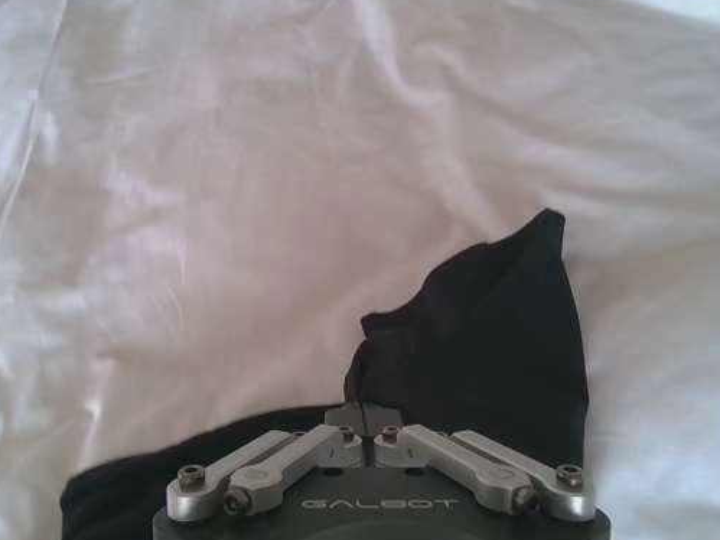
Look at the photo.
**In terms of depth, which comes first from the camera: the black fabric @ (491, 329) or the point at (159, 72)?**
the black fabric @ (491, 329)

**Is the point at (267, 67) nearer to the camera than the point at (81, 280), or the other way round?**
the point at (81, 280)

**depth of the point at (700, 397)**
30.2 centimeters

